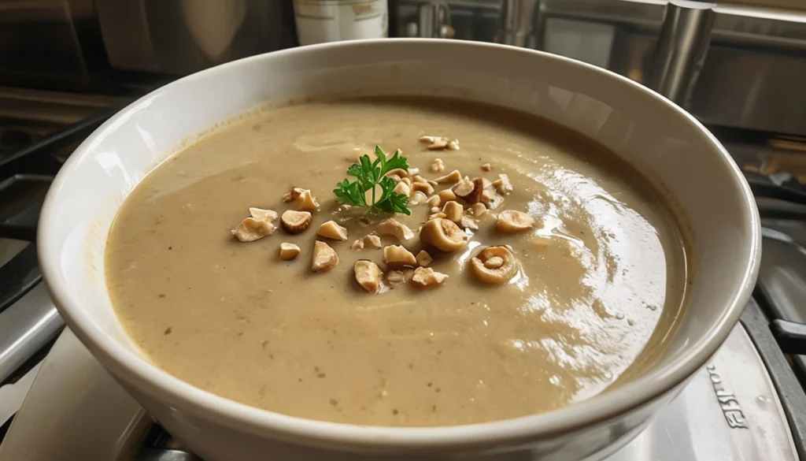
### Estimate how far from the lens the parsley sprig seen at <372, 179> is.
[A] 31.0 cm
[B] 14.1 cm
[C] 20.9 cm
[A] 31.0 cm

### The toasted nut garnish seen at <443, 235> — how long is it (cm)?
1.5 cm

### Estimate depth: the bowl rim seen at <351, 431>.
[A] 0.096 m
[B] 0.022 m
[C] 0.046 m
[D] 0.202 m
[D] 0.202 m

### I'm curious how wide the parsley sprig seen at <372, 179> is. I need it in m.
0.021 m

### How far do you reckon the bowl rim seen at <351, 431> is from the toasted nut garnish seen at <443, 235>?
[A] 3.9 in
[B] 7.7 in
[A] 3.9 in

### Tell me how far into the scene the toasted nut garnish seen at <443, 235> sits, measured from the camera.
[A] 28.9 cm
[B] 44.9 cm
[A] 28.9 cm

